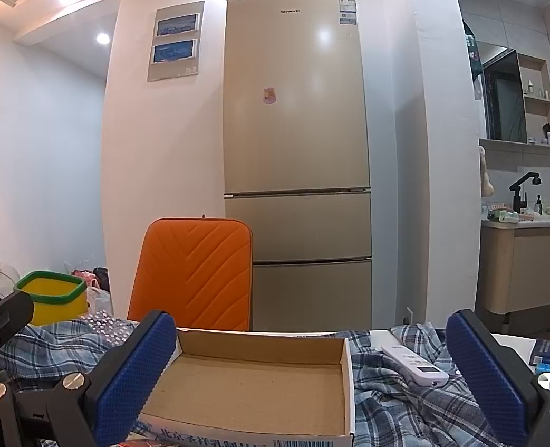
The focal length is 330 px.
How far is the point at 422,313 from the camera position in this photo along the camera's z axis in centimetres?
123.8

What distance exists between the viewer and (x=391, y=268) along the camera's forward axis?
1.63 meters

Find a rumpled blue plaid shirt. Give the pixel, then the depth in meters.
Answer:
(418, 437), 0.228 meters

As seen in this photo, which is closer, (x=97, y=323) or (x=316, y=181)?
(x=97, y=323)

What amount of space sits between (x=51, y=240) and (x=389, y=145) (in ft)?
10.02

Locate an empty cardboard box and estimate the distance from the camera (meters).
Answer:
(254, 395), 0.339 meters

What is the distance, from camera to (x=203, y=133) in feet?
5.43

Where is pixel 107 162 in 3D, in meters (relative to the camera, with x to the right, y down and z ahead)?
(-1.014, -0.356, 1.736)

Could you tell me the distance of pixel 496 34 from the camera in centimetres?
140.8

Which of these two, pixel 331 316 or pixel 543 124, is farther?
pixel 543 124

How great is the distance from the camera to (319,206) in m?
1.12

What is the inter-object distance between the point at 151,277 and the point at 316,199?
0.61 m

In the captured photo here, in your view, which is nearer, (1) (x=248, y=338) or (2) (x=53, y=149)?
(1) (x=248, y=338)

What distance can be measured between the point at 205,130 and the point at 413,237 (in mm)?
1179

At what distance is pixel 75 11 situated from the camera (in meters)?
1.72

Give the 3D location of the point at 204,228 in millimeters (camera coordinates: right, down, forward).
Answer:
(-167, 13, 758)

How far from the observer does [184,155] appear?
1678 mm

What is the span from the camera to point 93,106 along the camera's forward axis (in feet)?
10.14

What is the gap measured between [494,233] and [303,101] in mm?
962

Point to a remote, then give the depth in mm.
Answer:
[413, 365], 323 mm
